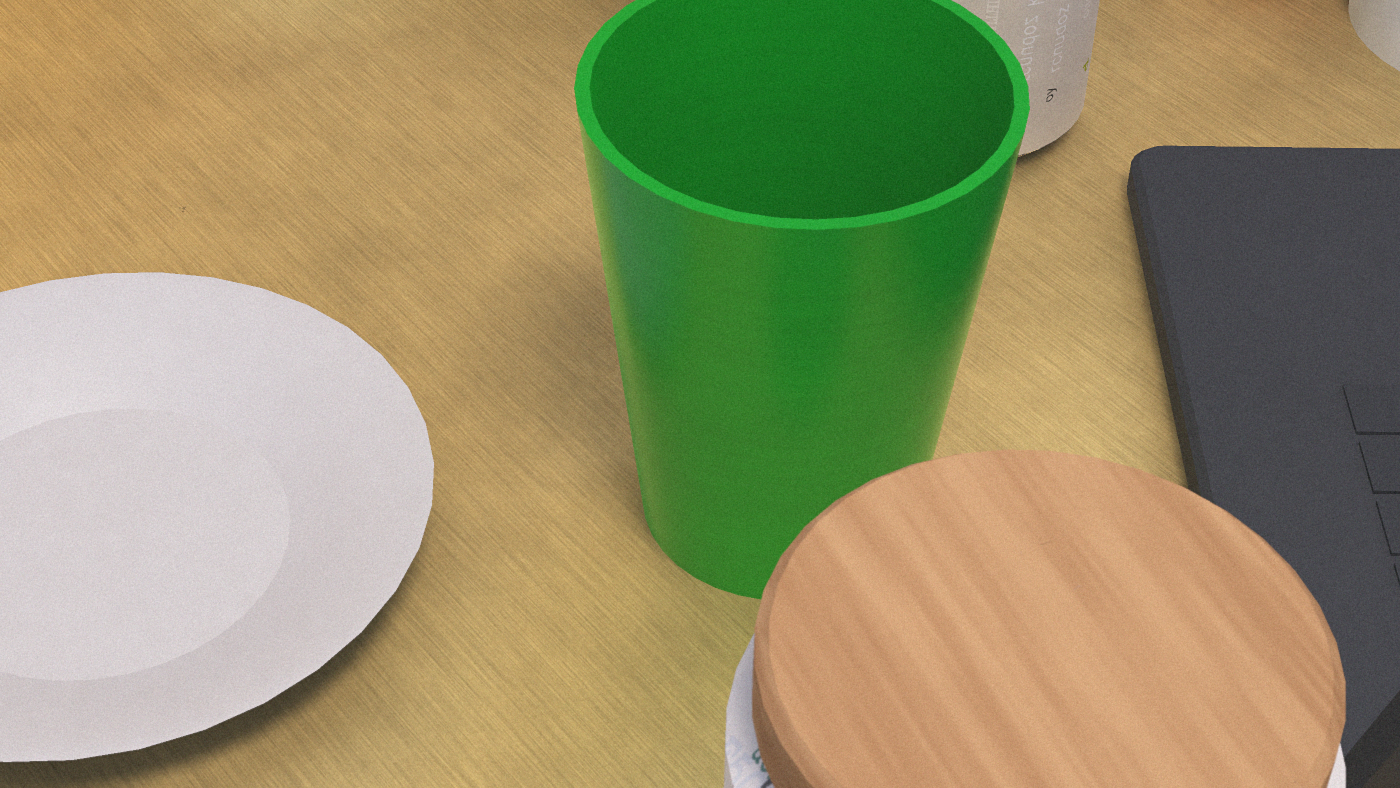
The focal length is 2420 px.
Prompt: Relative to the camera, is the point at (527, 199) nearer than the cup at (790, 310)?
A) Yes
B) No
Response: B

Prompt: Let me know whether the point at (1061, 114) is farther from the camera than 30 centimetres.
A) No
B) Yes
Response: B

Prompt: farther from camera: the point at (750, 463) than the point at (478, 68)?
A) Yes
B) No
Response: B

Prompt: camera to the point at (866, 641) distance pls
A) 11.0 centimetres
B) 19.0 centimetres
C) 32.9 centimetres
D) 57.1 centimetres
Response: C

